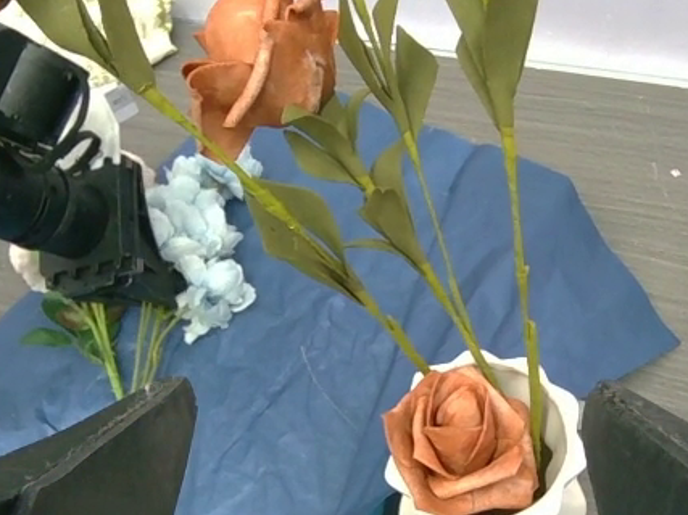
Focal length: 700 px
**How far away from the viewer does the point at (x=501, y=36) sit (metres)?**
0.170m.

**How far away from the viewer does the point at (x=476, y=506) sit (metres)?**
0.223m.

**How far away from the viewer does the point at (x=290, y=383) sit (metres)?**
0.533m.

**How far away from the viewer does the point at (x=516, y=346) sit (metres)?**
0.434m.

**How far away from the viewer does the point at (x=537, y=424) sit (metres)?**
0.236m.

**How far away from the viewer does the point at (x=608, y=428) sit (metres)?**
0.125m.

